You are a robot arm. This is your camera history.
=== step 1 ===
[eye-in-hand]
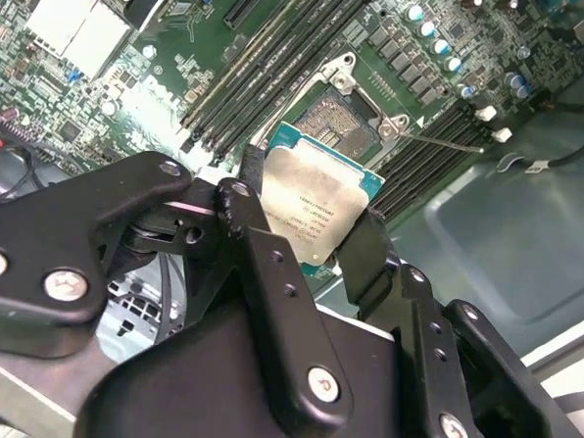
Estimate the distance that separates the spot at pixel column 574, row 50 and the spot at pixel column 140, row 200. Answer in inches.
Roughly 11.5 in
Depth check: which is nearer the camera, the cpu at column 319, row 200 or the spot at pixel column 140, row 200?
The spot at pixel column 140, row 200
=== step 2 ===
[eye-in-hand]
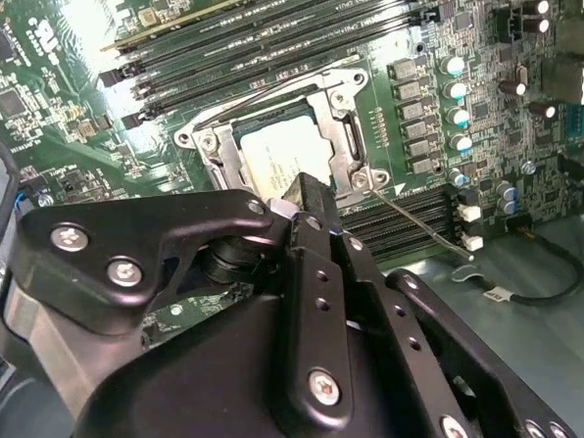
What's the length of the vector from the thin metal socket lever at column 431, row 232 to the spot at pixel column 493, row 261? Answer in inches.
Roughly 1.6 in
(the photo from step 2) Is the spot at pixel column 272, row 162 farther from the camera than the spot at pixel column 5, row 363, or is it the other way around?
The spot at pixel column 5, row 363
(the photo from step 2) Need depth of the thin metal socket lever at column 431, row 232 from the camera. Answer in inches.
Roughly 9.3 in
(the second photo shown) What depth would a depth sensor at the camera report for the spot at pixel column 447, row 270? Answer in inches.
Roughly 9.5 in
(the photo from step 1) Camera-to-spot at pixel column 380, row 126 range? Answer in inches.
Roughly 10.4 in
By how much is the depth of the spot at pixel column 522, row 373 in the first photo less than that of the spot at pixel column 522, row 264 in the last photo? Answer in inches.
4.9 in
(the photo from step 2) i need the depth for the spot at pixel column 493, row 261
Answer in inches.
Roughly 9.2 in
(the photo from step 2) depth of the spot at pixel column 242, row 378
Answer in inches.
Roughly 2.6 in
